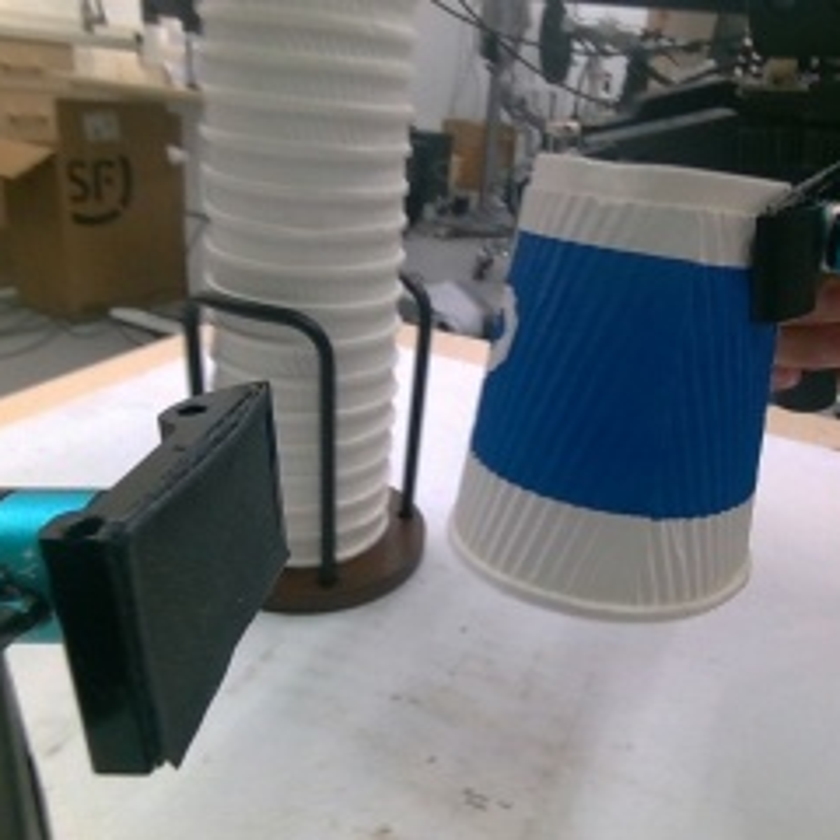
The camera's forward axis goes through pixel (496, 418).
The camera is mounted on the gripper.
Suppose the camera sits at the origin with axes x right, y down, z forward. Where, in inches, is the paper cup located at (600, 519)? [0.8, 0.8, 6.1]
